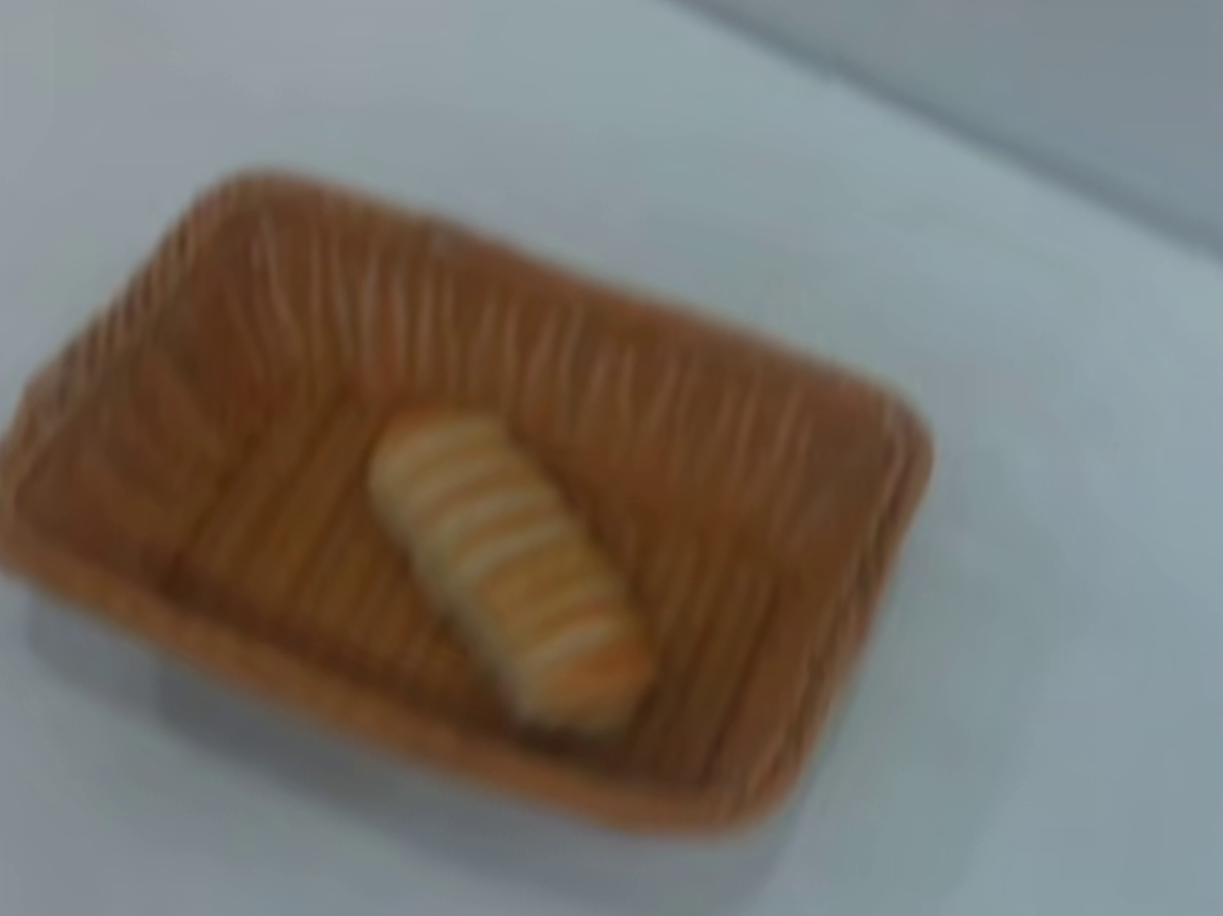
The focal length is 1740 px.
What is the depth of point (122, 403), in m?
0.625
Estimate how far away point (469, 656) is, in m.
0.649
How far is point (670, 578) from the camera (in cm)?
67.3
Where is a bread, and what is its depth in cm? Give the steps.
Location: (509, 572)
Edge pixels: (405, 417), (624, 726)
Apparent span = √((624 − 405)² + (726 − 417)²) = 379 px
True span ≈ 14.6 cm
Depth = focal length × true span / apparent span = 1740 × 14.6 / 379 = 67.0 cm
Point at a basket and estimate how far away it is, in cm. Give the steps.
Location: (865, 613)
Edge pixels: (61, 354), (859, 648)
Apparent span = √((859 − 61)² + (648 − 354)²) = 850 px
True span ≈ 29.3 cm
Depth = focal length × true span / apparent span = 1740 × 29.3 / 850 = 60.0 cm
